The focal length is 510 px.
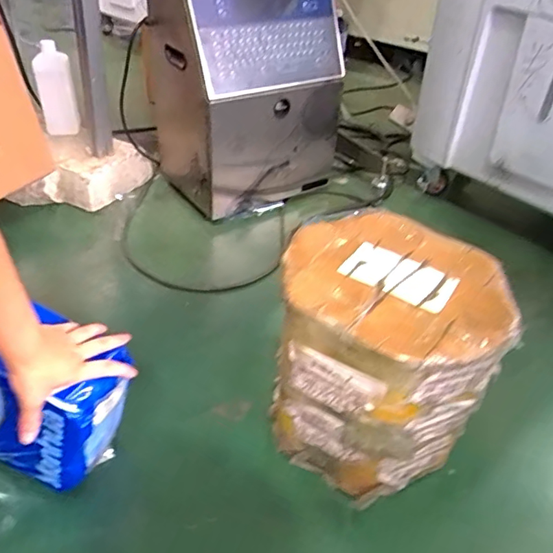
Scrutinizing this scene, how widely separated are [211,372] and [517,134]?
86.8 centimetres

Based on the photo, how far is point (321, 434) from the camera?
2.213 ft

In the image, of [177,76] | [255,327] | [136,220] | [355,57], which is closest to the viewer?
[255,327]

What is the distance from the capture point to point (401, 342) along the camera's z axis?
55.8 centimetres

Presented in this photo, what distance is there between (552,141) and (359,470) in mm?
874

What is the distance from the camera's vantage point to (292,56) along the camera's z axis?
3.651 ft

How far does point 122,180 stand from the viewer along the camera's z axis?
127.3 centimetres

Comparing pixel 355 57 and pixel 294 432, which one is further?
pixel 355 57

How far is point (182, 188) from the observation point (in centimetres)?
128.1

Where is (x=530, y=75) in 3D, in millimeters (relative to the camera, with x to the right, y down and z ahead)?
(556, -441, 1118)

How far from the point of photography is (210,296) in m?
1.037

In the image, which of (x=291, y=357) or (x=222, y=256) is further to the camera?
(x=222, y=256)

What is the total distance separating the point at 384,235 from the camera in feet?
2.317

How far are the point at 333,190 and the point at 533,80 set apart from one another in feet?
1.750

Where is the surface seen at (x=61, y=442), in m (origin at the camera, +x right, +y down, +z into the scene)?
(-0.253, 0.196, 0.602)

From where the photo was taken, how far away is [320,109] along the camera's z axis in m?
1.214

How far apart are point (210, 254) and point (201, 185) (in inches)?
6.89

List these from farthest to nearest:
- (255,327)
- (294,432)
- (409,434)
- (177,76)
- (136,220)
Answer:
(136,220) > (177,76) > (255,327) > (294,432) > (409,434)

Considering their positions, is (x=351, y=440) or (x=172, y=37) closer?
(x=351, y=440)

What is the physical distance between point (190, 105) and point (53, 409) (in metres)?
0.754

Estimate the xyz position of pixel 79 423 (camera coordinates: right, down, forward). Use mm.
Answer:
(-220, 164, 570)

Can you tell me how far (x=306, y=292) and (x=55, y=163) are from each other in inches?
34.21

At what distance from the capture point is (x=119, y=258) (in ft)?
3.611
